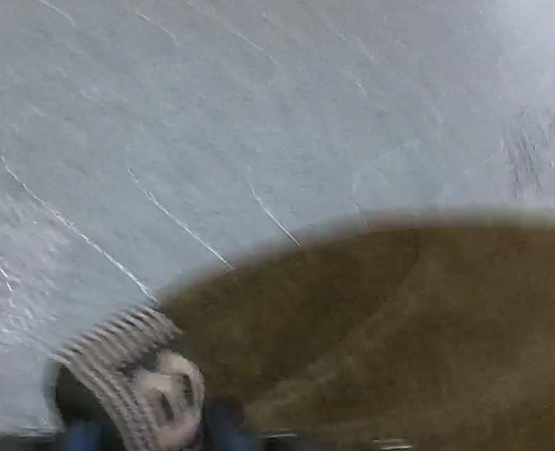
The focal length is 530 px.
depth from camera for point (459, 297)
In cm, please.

24 cm

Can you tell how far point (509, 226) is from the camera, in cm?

27 cm

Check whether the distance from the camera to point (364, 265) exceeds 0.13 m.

yes

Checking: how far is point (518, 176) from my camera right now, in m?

0.32 m

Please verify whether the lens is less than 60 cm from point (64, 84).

yes

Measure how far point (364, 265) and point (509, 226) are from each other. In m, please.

0.10 m

